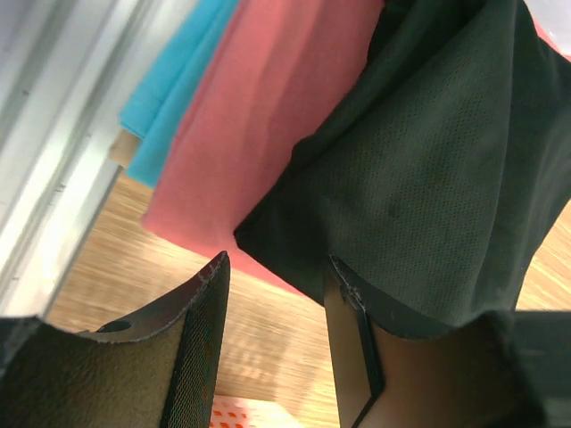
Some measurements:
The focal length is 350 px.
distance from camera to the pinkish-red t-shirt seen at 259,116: 15.3cm
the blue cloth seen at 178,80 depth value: 16.6cm
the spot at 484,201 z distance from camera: 16.4cm
